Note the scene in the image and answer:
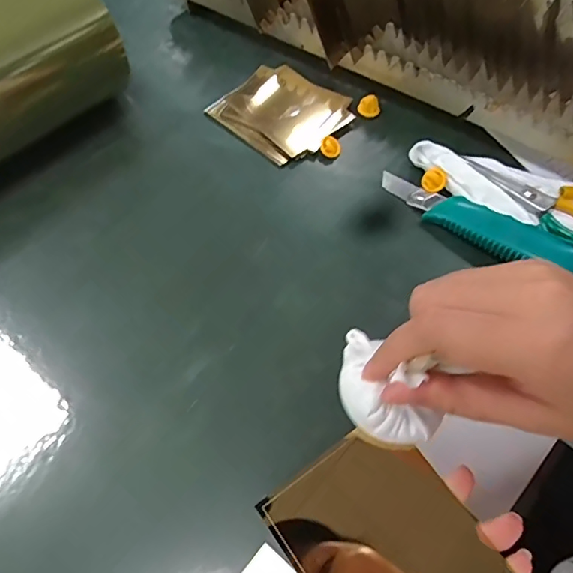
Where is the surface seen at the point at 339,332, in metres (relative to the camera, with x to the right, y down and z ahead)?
(0.039, 0.034, 0.353)

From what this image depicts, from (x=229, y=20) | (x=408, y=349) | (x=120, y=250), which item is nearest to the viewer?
(x=408, y=349)

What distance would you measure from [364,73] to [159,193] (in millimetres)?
222

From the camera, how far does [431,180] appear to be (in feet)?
1.340

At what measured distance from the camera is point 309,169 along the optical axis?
428mm

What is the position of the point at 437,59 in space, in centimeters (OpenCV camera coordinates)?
(13.6, -20.4, 44.1)

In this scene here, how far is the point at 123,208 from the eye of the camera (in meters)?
0.403

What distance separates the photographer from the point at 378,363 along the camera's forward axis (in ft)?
0.739

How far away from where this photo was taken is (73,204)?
1.331 feet

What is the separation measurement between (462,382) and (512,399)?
0.067 feet

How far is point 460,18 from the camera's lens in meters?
0.405

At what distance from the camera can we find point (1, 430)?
32.1 cm

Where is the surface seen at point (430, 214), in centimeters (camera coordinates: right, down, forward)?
(11.9, -5.9, 39.9)

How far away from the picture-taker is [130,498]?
32.1 centimetres

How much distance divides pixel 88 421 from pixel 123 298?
93 millimetres

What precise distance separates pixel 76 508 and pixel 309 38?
443 millimetres

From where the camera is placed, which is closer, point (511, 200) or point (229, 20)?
point (511, 200)

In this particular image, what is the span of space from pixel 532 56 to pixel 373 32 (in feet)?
0.476

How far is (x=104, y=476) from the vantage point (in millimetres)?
323

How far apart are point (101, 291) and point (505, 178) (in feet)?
1.140

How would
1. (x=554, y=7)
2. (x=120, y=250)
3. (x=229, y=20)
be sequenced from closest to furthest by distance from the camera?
(x=120, y=250)
(x=554, y=7)
(x=229, y=20)

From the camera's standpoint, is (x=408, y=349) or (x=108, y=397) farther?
(x=108, y=397)
